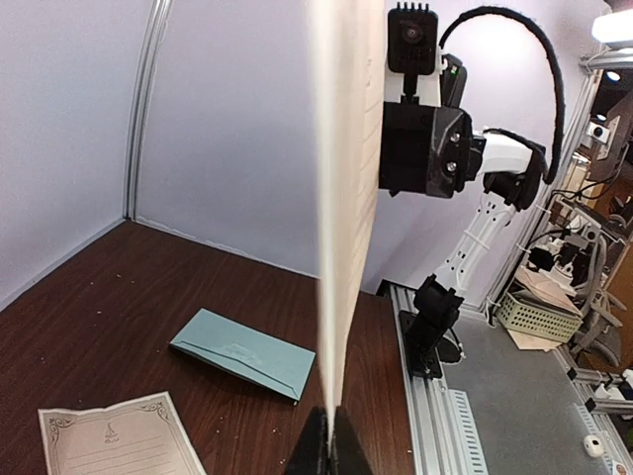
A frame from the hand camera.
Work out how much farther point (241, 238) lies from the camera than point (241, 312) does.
about 8.6 inches

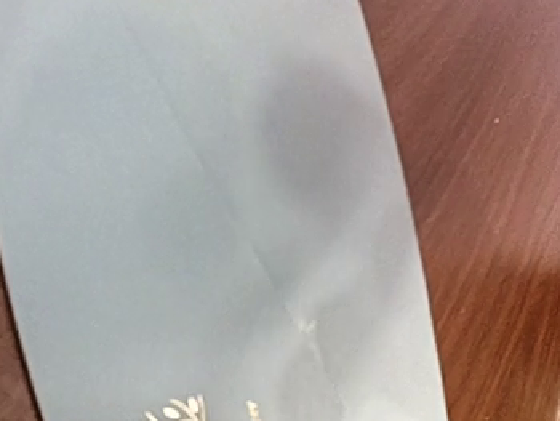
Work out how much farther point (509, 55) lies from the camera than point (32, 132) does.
about 6.5 inches

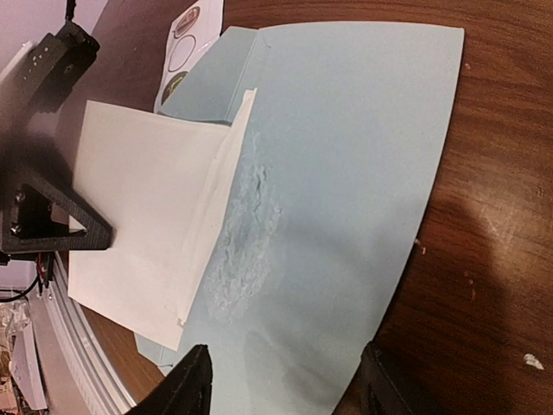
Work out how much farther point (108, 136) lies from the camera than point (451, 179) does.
about 2.3 inches

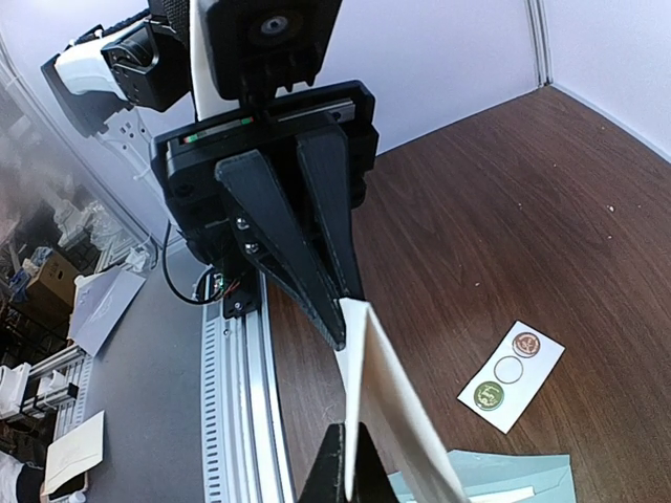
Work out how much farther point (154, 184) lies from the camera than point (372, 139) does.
about 11.4 inches

